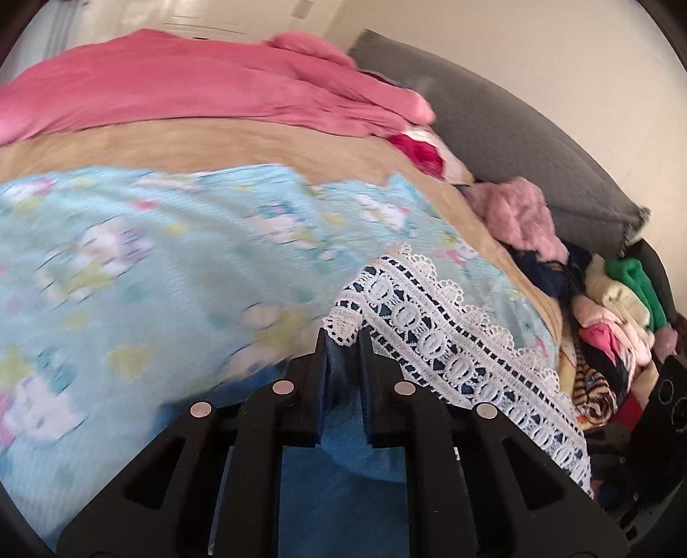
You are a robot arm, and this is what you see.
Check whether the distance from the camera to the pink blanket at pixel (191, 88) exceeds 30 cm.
Yep
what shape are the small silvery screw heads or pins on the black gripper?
round, like little discs
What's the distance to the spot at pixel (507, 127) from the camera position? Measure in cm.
97.9 cm
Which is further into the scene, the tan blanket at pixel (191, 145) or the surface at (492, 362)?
The tan blanket at pixel (191, 145)
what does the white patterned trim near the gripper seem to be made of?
it looks like crocheted or woven lace.
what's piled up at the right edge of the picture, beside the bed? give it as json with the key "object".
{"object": "pile of clothes"}
